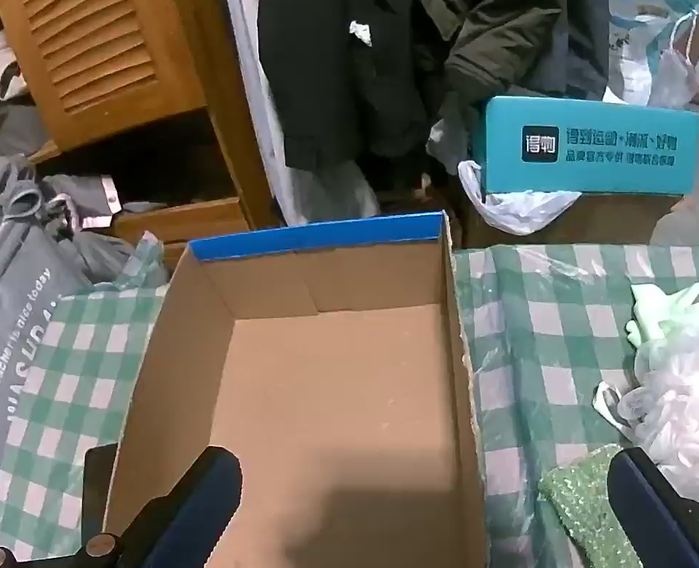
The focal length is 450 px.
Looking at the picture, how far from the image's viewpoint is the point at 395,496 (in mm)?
305

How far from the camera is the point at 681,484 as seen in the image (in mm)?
202

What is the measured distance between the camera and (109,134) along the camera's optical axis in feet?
2.422

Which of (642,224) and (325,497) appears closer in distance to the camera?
(325,497)

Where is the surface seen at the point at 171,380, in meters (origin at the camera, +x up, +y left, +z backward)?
(-0.075, 0.147, -0.336)

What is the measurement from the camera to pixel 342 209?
893 mm

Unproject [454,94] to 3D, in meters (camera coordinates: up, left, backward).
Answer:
(0.262, -0.135, -0.558)

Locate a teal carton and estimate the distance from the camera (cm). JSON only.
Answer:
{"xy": [592, 148], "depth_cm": 52.7}

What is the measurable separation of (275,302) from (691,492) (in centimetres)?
38.2

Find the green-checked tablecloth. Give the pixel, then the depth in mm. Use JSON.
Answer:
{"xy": [541, 297], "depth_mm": 383}

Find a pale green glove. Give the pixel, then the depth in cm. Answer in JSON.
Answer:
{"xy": [665, 304], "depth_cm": 34.9}

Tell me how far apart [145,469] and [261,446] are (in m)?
0.108

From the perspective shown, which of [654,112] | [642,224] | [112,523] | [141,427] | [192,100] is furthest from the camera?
[192,100]

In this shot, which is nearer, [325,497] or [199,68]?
[325,497]

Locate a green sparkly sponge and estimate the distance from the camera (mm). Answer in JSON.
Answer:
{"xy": [585, 515], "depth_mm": 243}

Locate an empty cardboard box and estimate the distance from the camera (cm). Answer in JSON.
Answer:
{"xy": [324, 413], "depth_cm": 36.4}

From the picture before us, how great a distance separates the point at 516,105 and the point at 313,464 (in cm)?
48.2

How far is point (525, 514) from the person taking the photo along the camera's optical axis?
0.264m

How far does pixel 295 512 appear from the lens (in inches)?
12.25

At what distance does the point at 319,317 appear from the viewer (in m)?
0.433

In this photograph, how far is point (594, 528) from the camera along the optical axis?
23.6 cm

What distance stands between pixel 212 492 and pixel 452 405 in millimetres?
286
